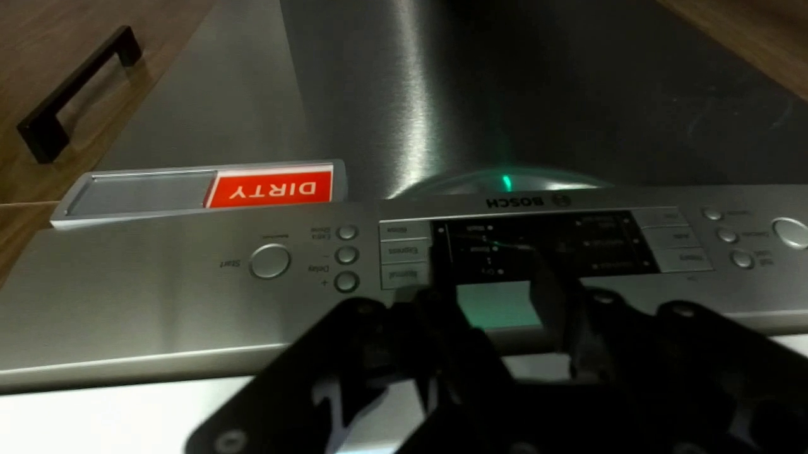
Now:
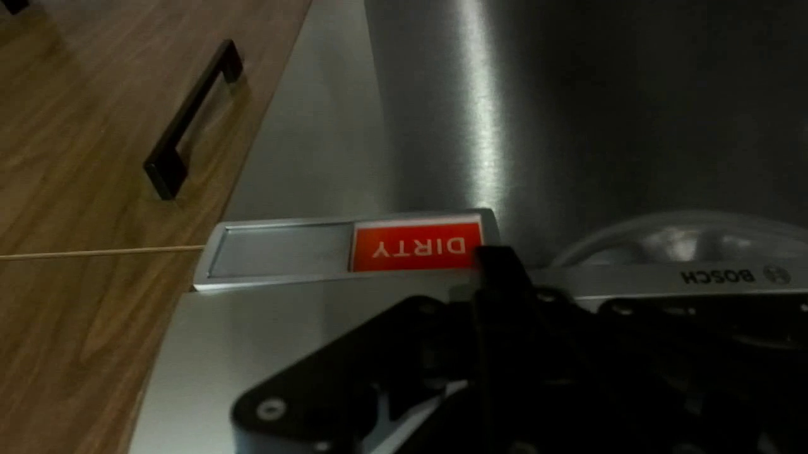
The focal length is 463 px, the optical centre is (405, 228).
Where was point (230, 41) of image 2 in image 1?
[127, 27]
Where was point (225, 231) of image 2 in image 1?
[90, 179]
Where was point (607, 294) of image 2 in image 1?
[425, 218]
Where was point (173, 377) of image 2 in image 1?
[19, 296]
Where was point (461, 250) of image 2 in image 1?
[311, 191]
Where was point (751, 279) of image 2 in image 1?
[541, 203]
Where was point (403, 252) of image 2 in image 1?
[258, 194]
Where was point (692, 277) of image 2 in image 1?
[494, 203]
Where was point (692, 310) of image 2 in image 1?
[490, 227]
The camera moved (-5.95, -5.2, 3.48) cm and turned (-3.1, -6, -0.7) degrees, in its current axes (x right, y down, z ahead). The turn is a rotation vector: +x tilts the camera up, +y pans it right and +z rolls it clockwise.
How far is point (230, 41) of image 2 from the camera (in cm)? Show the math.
Match in image 1: (127, 27)
Lens distortion: small
Corrected for the turn = (127, 27) rotated by (3.1, 6, 0.7) degrees = (186, 6)
Disparity in x = 186 - 230 = -44 px
Pixels from centre = 186 - 405 = -219 px
Depth = (focal length * move right - pixels from centre * move ahead) / disparity = (463 * (-5.95) - (-219) * 3.48) / (-44) = (-2754.85 - (-762.12)) / (-44) = -1992.73 / (-44) = 45.3 cm
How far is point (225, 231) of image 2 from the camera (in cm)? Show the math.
Match in image 1: (90, 179)
Lens distortion: small
Corrected for the turn = (90, 179) rotated by (3.1, 6, 0.7) degrees = (155, 154)
Disparity in y = 154 - 231 = -77 px
Pixels from centre = 154 - 228 = -74 px
Depth = (focal length * move down - pixels from centre * move ahead) / disparity = (463 * (-5.2) - (-74) * 3.48) / (-77) = (-2407.6 - (-257.52)) / (-77) = -2150.08 / (-77) = 27.9 cm
